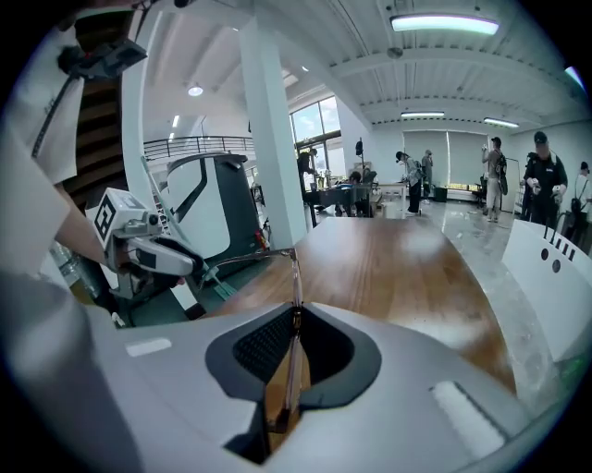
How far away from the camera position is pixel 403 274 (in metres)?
0.298

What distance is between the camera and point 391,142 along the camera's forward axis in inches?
153.53

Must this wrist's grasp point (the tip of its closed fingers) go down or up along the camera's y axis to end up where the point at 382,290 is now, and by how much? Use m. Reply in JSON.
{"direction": "down", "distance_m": 0.074}

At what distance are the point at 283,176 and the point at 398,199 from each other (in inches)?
192.95

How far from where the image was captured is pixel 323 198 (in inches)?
55.12

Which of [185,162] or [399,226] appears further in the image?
[185,162]

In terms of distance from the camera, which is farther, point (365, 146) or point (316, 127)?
point (316, 127)

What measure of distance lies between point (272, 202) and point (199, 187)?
1.907 feet

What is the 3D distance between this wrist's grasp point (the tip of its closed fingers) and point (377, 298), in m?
0.245

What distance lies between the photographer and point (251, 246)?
125.8cm

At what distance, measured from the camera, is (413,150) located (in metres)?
3.603

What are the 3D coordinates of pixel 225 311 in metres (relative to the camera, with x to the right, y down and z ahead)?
(-0.171, 0.183, 0.283)

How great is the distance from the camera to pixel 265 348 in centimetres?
7.1

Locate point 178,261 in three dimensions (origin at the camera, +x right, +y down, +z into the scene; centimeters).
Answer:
(-14.9, 3.5, 14.1)

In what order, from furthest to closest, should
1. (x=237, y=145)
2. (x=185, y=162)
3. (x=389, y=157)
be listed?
(x=237, y=145) → (x=389, y=157) → (x=185, y=162)

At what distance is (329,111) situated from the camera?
182.63 inches

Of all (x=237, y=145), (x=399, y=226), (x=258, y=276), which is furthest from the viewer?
(x=237, y=145)

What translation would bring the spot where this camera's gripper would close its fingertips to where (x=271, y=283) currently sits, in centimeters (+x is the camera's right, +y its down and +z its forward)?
(-6.5, 8.1, 25.8)

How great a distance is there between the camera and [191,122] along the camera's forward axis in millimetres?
4129

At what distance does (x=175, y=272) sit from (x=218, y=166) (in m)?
1.130

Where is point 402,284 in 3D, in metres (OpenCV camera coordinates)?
(0.245, 0.117, 0.272)

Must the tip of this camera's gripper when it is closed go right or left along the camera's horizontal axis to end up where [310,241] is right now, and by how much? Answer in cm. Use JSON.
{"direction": "right", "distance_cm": 5.8}

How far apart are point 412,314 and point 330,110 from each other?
22.862ft

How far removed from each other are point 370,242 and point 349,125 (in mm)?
6008

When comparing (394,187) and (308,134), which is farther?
(308,134)

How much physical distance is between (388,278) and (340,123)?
6.344 meters

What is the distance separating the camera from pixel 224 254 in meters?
1.093
